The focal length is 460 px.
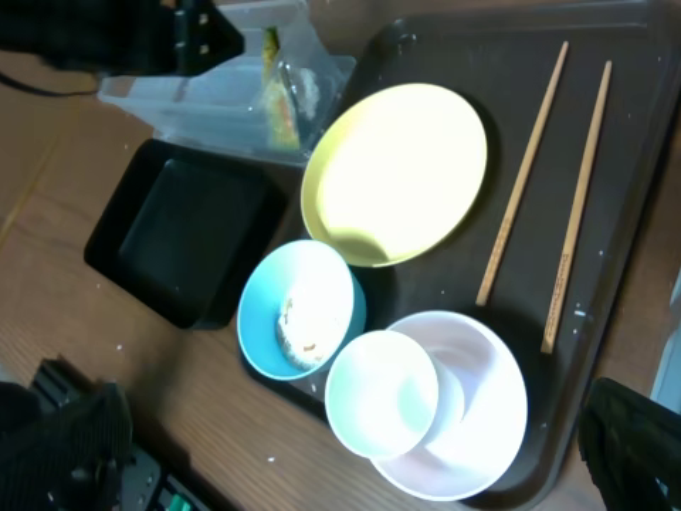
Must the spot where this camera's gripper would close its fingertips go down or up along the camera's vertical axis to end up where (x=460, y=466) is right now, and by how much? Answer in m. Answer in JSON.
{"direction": "down", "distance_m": 0.107}

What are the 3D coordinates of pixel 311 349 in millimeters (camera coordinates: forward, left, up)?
(408, 26, -83)

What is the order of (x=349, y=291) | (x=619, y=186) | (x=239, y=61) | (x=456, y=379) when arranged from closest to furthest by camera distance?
1. (x=456, y=379)
2. (x=619, y=186)
3. (x=349, y=291)
4. (x=239, y=61)

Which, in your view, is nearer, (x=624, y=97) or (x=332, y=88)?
(x=624, y=97)

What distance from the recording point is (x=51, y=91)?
2.788 feet

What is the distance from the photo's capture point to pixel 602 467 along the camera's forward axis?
0.283 feet

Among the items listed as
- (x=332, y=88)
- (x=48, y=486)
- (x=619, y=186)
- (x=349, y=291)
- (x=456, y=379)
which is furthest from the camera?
(x=332, y=88)

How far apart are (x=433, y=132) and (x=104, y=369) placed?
475 millimetres

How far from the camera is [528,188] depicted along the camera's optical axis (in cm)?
36.0

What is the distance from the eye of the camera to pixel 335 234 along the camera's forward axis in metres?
0.44

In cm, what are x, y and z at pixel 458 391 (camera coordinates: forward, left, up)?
(27.8, -7.2, -8.2)

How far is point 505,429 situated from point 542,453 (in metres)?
0.04

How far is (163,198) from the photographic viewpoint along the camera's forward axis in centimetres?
61.7

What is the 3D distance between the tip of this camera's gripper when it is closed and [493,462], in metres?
0.22

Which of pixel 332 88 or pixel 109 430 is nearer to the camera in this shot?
pixel 109 430

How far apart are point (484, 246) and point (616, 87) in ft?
0.52

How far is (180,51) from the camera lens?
0.33 m

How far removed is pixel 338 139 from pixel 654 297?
1.002 feet

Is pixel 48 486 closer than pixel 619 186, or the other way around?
pixel 48 486

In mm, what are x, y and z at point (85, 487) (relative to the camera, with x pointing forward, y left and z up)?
(82, 45, -41)

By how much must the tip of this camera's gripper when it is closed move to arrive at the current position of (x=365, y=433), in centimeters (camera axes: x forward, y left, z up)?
(18.5, -1.4, -7.4)

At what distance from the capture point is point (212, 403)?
0.46 m

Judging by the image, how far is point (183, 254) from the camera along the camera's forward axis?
557 millimetres

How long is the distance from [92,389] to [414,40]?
0.55 meters

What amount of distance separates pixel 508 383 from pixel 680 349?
10.4cm

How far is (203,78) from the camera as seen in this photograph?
2.168ft

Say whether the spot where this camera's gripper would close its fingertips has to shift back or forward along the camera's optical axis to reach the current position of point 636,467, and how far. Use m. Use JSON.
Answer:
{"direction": "back", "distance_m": 0.019}
